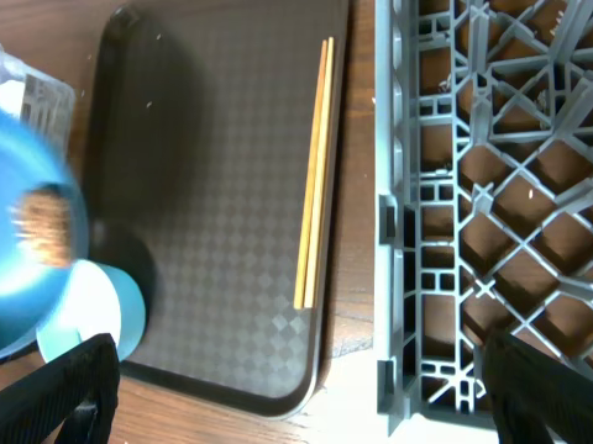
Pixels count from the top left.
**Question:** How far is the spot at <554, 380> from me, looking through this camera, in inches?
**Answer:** About 3 inches.

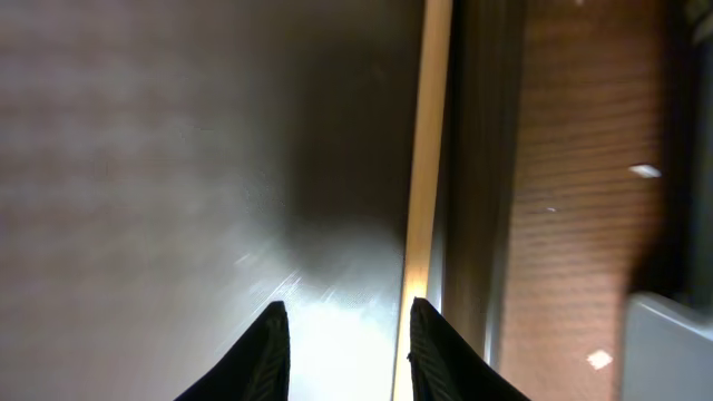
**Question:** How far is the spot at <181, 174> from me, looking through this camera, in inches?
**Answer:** About 5 inches.

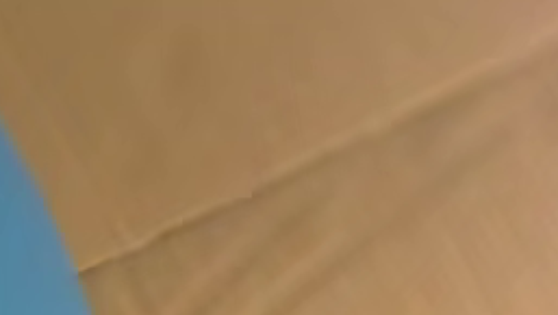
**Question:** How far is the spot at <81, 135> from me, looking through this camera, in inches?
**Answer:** About 16 inches.

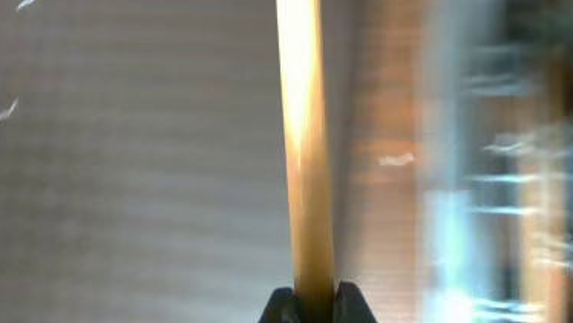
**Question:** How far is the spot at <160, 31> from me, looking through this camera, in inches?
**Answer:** About 12 inches.

